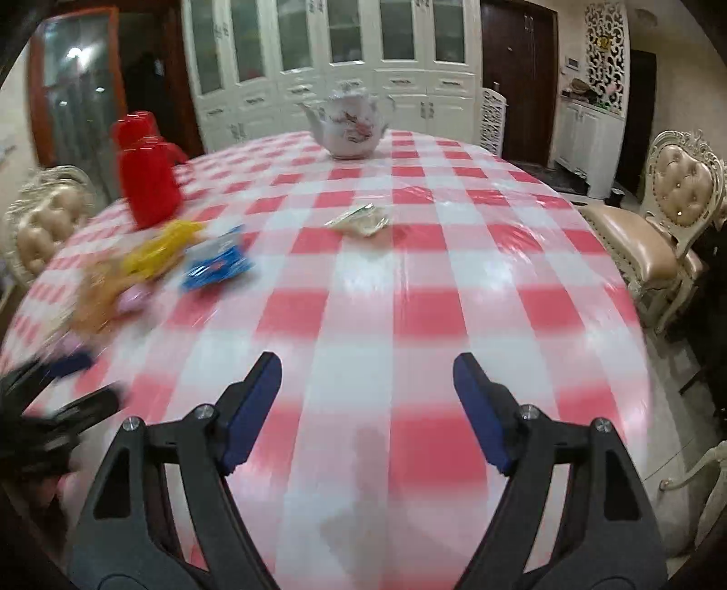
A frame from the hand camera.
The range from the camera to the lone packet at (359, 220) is 33.0 cm.
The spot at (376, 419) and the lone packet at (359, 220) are 23.6 cm apart.
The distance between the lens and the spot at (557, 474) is 10.8 cm.
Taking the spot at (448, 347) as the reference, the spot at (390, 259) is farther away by 8.2 cm.
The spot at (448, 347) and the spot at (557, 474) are 12.2 cm apart.
